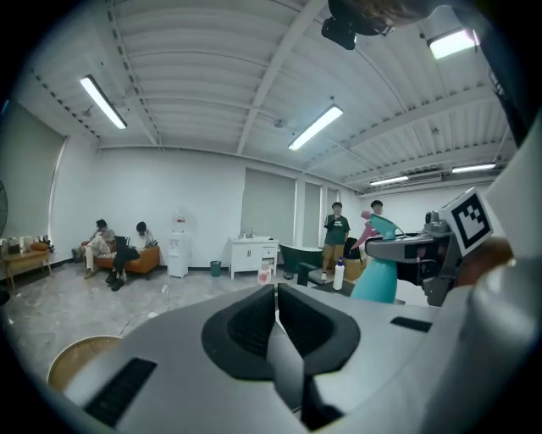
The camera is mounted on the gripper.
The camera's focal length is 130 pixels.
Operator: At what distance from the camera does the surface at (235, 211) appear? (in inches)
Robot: around 110.4 inches
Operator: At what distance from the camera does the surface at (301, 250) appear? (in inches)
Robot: around 107.3 inches
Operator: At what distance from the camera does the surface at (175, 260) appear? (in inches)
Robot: around 77.3 inches
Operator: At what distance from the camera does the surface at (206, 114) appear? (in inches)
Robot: around 63.1 inches
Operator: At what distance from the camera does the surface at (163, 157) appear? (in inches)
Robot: around 83.9 inches
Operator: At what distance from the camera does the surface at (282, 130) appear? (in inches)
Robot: around 80.2 inches
